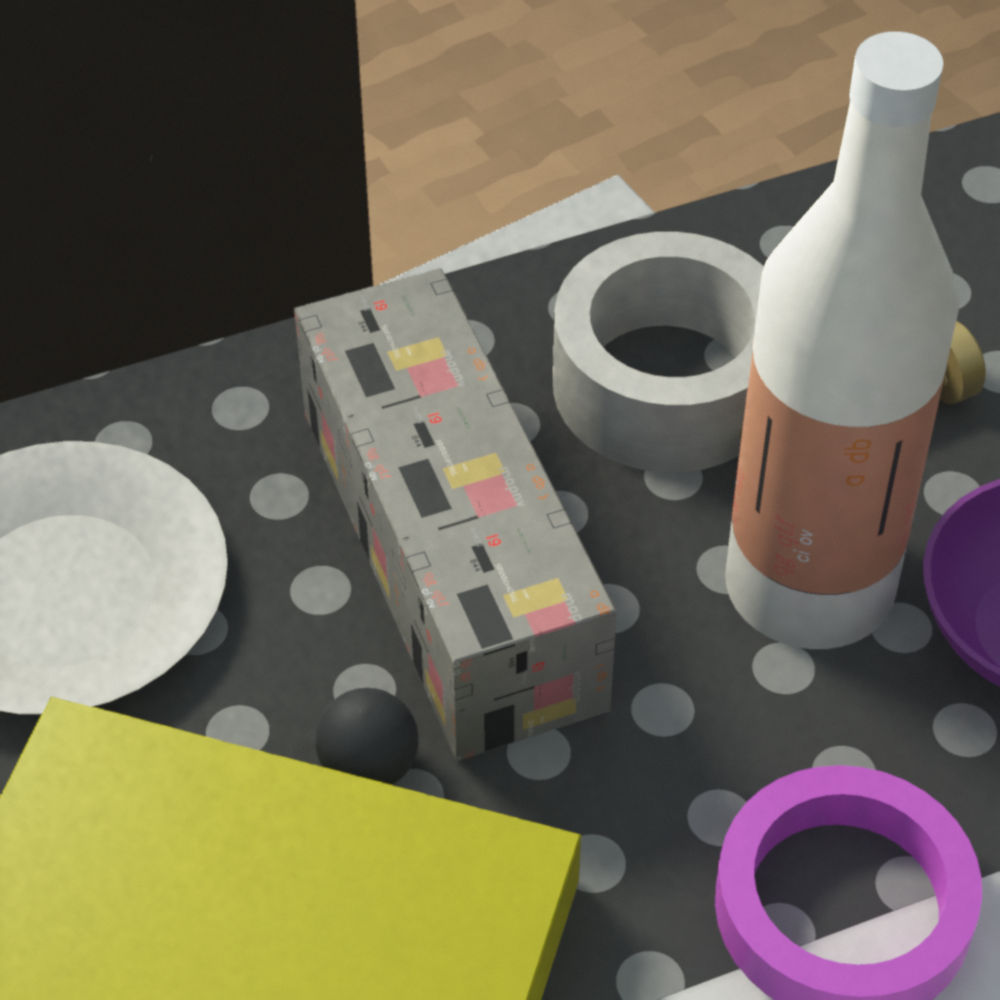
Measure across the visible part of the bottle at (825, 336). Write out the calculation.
Real size ≈ 7.4 cm
Edges: (756, 327), (948, 352)
Size in pixels = √((948 − 756)² + (352 − 327)²) = 194 px
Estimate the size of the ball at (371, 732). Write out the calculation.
Real size ≈ 4.1 cm
Edges: (319, 719), (417, 745)
Size in pixels = √((417 − 319)² + (745 − 719)²) = 101 px
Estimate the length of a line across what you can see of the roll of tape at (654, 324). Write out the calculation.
Real size ≈ 11.7 cm
Edges: (636, 468), (666, 232)
Size in pixels = √((666 − 636)² + (468 − 232)²) = 238 px
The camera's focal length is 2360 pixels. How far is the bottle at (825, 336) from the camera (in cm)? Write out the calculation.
Depth = focal length × real size / size in pixels = 2360 × 7.4 / 194 = 90.0 cm
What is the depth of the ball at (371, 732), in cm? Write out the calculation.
Depth = focal length × real size / size in pixels = 2360 × 4.1 / 101 = 95.8 cm
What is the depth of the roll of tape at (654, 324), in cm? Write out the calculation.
Depth = focal length × real size / size in pixels = 2360 × 11.7 / 238 = 116.0 cm
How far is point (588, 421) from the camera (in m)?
1.086
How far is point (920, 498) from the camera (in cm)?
108.1
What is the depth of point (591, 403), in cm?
107.5
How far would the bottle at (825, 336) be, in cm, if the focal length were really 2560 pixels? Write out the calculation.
Depth = focal length × real size / size in pixels = 2560 × 7.4 / 194 = 97.6 cm
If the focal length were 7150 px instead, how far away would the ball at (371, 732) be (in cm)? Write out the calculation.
Depth = focal length × real size / size in pixels = 7150 × 4.1 / 101 = 290.2 cm
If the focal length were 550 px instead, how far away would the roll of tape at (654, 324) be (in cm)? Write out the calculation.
Depth = focal length × real size / size in pixels = 550 × 11.7 / 238 = 27.0 cm
